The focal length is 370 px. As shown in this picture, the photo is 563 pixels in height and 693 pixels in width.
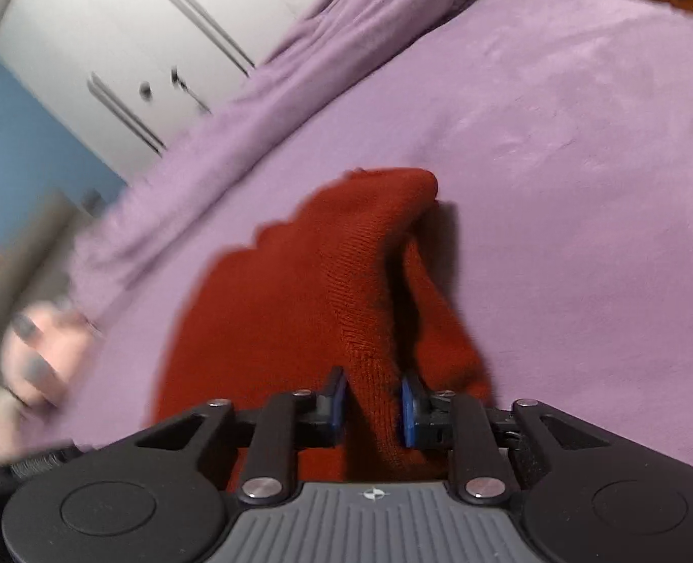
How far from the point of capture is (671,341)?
9.9 centimetres

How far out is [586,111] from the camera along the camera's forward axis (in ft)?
0.65

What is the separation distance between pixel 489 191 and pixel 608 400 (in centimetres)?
15.0

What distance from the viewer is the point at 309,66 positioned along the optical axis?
1.987 feet

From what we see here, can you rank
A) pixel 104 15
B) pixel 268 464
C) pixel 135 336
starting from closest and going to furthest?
1. pixel 268 464
2. pixel 135 336
3. pixel 104 15

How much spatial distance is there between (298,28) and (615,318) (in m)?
0.91

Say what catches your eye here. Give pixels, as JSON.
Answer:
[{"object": "pink plush toy", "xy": [39, 350]}, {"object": "garment", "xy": [319, 289]}]

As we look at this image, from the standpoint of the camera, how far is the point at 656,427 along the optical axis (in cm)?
8.8

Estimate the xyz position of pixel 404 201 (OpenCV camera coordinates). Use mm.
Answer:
(28, -39, 178)

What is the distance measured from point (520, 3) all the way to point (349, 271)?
49.9 cm

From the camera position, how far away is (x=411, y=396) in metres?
0.11

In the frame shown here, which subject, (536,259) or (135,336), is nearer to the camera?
(536,259)

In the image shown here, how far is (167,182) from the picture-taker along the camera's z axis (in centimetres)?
86.6

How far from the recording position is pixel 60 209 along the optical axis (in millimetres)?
1570

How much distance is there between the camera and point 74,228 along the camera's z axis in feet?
5.33

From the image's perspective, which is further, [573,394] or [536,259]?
[536,259]

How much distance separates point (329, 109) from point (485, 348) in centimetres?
53.8

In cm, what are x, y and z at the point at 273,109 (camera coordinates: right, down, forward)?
(-13.4, -30.9, 62.5)
